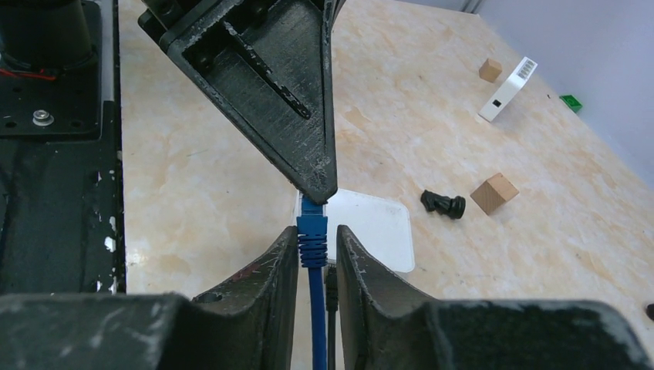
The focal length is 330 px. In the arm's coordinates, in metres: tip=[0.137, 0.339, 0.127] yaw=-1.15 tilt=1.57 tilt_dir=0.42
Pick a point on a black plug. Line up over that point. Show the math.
Black plug: pixel (439, 203)
Where the gripper would land: (318, 233)
Gap right in the image ~ 0.155 m
Gap up in the image ~ 0.123 m
Image right, in the arm's axes = (cos(yaw), sin(yaw)) = (cos(-1.15), sin(-1.15)) = (0.408, -0.913)
Image up, in the arm's axes = (-sin(yaw), cos(yaw)) = (0.913, 0.408)
Move = gap right * image right + gap up * image up = 0.155 * (0.408, -0.913) + 0.123 * (0.913, 0.408) = (0.176, -0.091) m
Goal = tip + move = (0.137, 0.339) + (0.176, -0.091) = (0.313, 0.248) m
Distance to move = sqrt(0.176**2 + (-0.091)**2) = 0.198 m
Lined up to begin with (within 0.02 m)? 0.198 >= 0.02, so no
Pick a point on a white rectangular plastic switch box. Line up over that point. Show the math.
White rectangular plastic switch box: pixel (518, 77)
Where the gripper would land: (318, 233)
Gap right in the image ~ 0.282 m
Gap up in the image ~ 0.313 m
Image right, in the arm's axes = (cos(yaw), sin(yaw)) = (cos(-1.15), sin(-1.15)) = (0.408, -0.913)
Image up, in the arm's axes = (-sin(yaw), cos(yaw)) = (0.913, 0.408)
Move = gap right * image right + gap up * image up = 0.282 * (0.408, -0.913) + 0.313 * (0.913, 0.408) = (0.401, -0.130) m
Goal = tip + move = (0.137, 0.339) + (0.401, -0.130) = (0.538, 0.209) m
Distance to move = sqrt(0.401**2 + (-0.130)**2) = 0.422 m
Lined up to begin with (within 0.02 m)? 0.422 >= 0.02, so no
